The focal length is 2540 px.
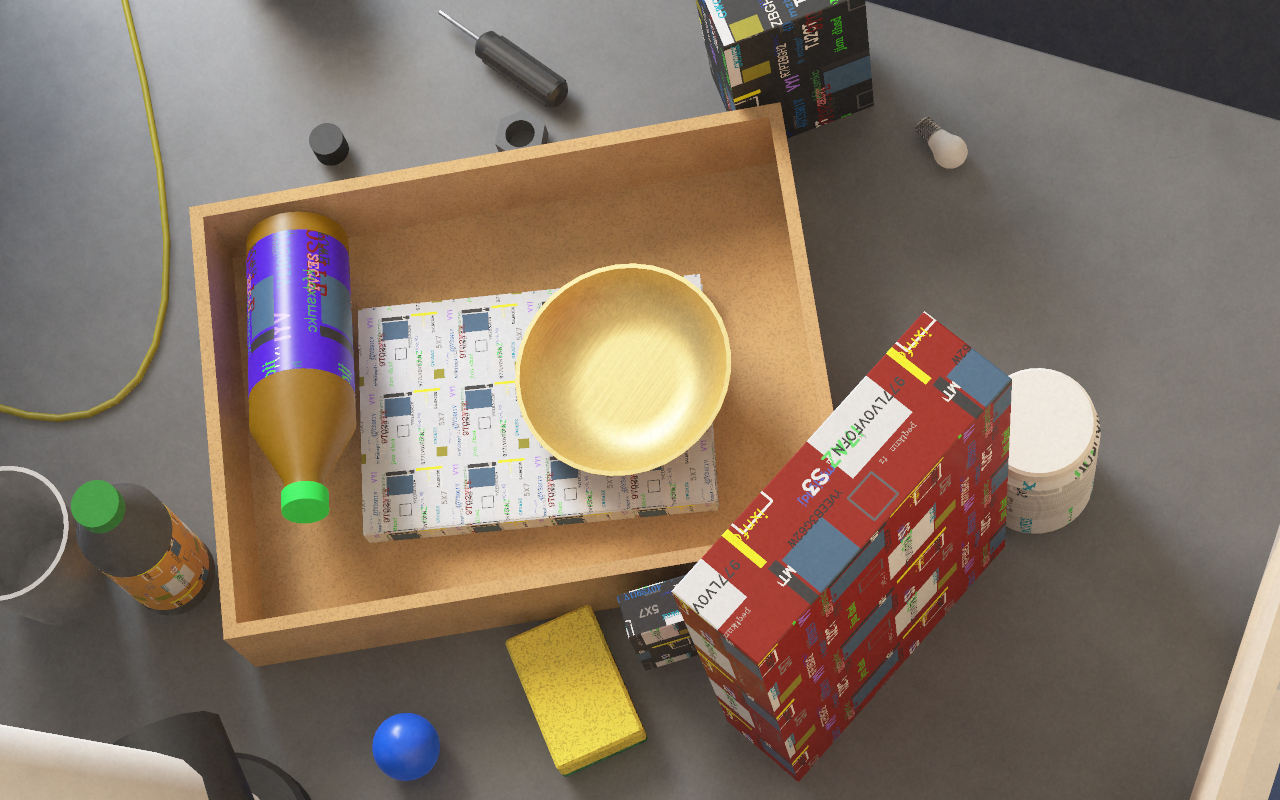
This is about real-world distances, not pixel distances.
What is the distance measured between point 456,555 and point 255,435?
15.4 centimetres

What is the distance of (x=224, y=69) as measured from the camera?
1812 millimetres

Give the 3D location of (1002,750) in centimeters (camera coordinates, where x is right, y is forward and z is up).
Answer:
(22.6, 158.4, -21.9)

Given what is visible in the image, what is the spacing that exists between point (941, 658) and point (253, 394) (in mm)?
470

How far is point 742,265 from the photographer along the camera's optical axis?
1710 mm

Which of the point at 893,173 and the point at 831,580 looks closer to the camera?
the point at 831,580

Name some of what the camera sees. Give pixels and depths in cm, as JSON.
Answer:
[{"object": "cup", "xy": [37, 548], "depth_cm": 170.4}, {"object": "sponge", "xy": [576, 691], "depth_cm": 160.2}]

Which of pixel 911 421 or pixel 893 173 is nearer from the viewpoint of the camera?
pixel 911 421

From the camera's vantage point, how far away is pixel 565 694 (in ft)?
5.25

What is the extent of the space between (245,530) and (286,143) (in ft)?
0.96

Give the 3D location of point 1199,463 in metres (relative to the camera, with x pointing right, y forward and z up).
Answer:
(0.359, 1.629, -0.041)

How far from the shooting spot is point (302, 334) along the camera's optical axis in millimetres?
1635

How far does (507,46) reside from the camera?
1765mm

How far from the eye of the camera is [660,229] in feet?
5.66

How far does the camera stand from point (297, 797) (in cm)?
159.4

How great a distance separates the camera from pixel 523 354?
5.455 feet

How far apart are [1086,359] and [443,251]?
441 mm

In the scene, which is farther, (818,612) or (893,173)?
(893,173)
